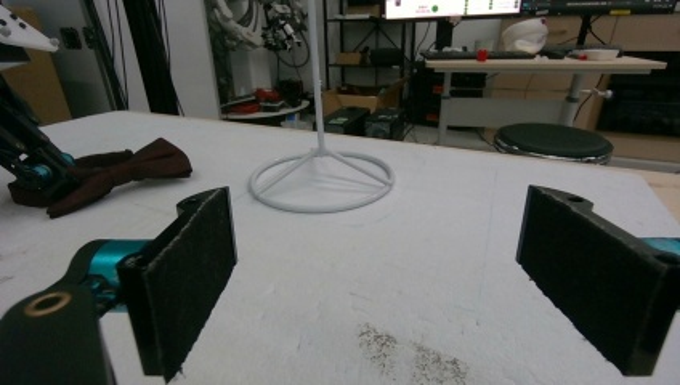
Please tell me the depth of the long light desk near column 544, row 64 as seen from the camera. 1238 millimetres.
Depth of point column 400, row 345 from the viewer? 161 millimetres.
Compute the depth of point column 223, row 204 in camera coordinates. 93 millimetres.
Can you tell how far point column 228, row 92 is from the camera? 3090 millimetres.
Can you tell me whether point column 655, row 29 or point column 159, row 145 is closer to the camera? Point column 159, row 145.
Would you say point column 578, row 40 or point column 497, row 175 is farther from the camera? Point column 578, row 40.
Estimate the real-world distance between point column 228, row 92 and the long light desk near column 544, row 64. 2564 millimetres.
